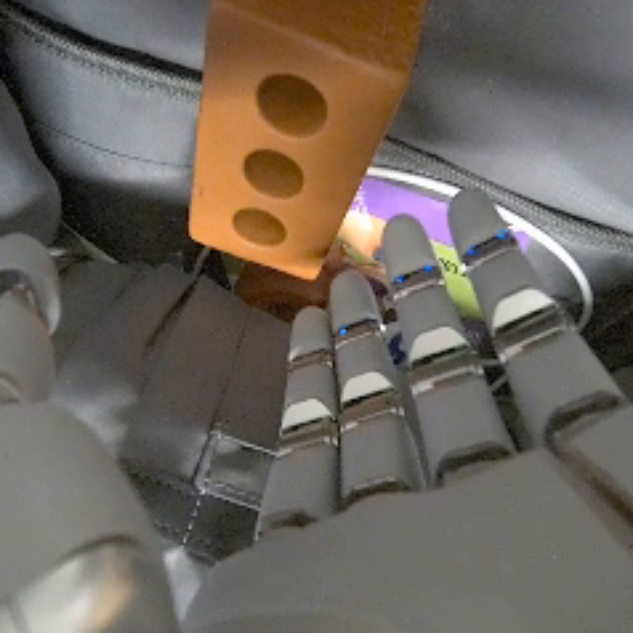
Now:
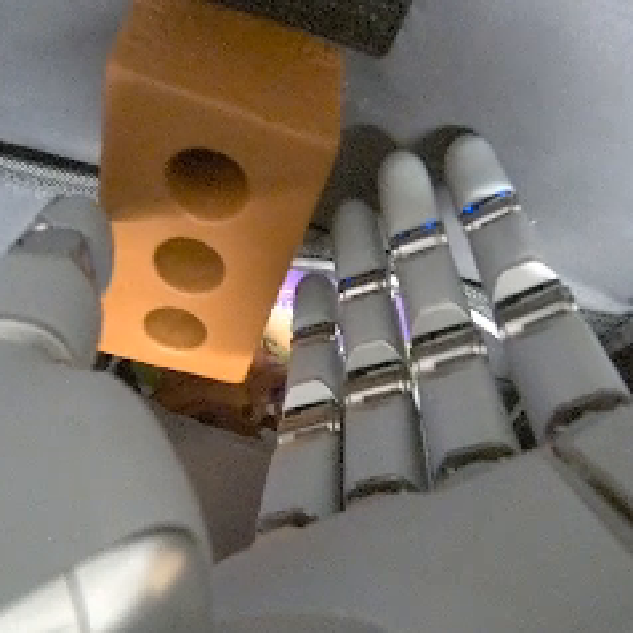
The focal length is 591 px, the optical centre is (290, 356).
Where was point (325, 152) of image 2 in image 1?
[395, 84]
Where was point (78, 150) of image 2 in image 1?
[185, 58]
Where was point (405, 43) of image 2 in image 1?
out of view
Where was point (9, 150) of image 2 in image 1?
[125, 55]
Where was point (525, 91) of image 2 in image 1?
[601, 25]
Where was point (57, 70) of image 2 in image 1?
out of view
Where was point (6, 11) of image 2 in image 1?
out of view
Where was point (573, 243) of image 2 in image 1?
out of view
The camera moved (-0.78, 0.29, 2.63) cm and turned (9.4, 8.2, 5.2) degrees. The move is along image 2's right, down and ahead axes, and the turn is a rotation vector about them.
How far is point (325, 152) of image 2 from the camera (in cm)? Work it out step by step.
In image 1: (395, 84)
Lens distortion: small, but non-square pixels can throw off triangulation
Estimated depth ≈ 13.1 cm
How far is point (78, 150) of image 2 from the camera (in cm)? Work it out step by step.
In image 1: (185, 58)
Lens distortion: small, but non-square pixels can throw off triangulation
Estimated depth ≈ 18.2 cm
